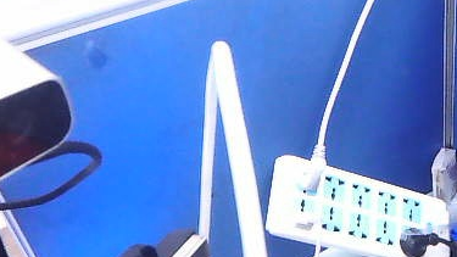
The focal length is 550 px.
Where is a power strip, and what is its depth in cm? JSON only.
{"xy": [358, 213], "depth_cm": 71.6}
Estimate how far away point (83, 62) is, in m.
0.53
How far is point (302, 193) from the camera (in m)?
0.68
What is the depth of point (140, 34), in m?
0.55
